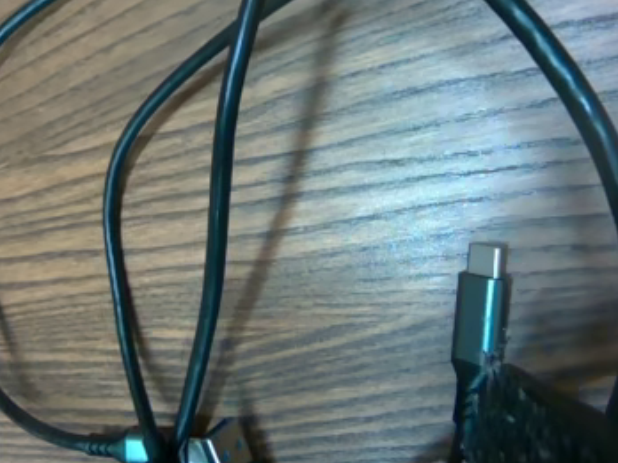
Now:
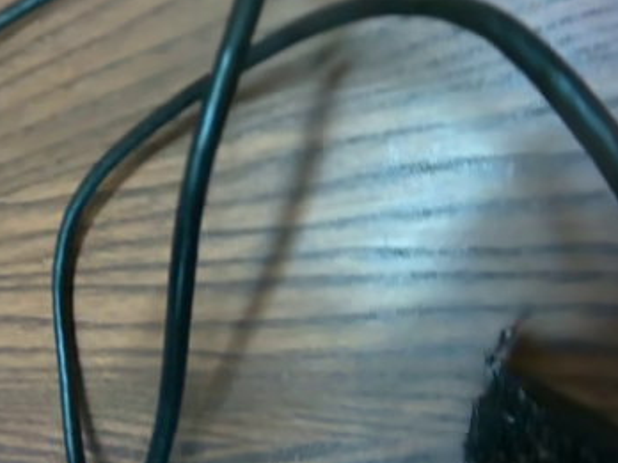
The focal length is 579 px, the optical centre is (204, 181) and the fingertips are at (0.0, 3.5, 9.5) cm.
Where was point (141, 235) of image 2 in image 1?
[177, 169]
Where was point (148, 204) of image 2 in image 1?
[182, 143]
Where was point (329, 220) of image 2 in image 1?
[337, 142]
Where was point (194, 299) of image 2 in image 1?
[229, 218]
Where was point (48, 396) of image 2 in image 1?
[102, 315]
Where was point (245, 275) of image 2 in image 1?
[269, 194]
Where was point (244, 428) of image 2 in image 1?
[272, 321]
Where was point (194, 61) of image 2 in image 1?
[216, 20]
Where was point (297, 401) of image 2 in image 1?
[316, 293]
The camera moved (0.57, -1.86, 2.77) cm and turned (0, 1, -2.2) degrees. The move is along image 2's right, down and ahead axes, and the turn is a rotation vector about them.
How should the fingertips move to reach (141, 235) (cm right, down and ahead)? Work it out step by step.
Same point in image 1: (177, 169)
Lens distortion: small
Corrected for the turn = (177, 169) rotated by (0, -1, 2.2) degrees = (167, 168)
Disparity in y = 168 - 235 = -67 px
Pixels from centre = 168 - 181 = -13 px
Depth = (focal length * move down - pixels from centre * move ahead) / disparity = (579 * (-1.86) - (-13) * 2.77) / (-67) = (-1076.94 - (-36.01)) / (-67) = -1040.93 / (-67) = 15.5 cm
Right of the camera = (x - centre x) * depth / focal length = (141 - 204) * 15.5 / 579 = -1.7 cm
Down from the camera = (y - centre y) * depth / focal length = (235 - 181) * 15.5 / 579 = 1.4 cm
From the fingertips = (right, down, depth) - fingertips = (-1.7, 1.4, 15.5) - (0.0, 3.5, 9.5) = (-1.7, -2.1, 6.0) cm
Would closing now pinch that exact spot? no
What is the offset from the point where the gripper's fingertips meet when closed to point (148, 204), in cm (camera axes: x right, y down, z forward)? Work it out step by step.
Same point in image 1: (182, 143)
Lens distortion: small
Corrected for the turn = (182, 143) rotated by (0, -1, 2.2) degrees = (173, 142)
Disparity in y = 142 - 204 = -62 px
Pixels from centre = 142 - 181 = -39 px
Depth = (focal length * move down - pixels from centre * move ahead) / disparity = (579 * (-1.86) - (-39) * 2.77) / (-62) = (-1076.94 - (-108.03)) / (-62) = -968.91 / (-62) = 15.6 cm
Right of the camera = (x - centre x) * depth / focal length = (148 - 204) * 15.6 / 579 = -1.5 cm
Down from the camera = (y - centre y) * depth / focal length = (204 - 181) * 15.6 / 579 = 0.6 cm
From the fingertips = (right, down, depth) - fingertips = (-1.5, 0.6, 15.6) - (0.0, 3.5, 9.5) = (-1.5, -2.9, 6.1) cm
Would closing now pinch that exact spot? no
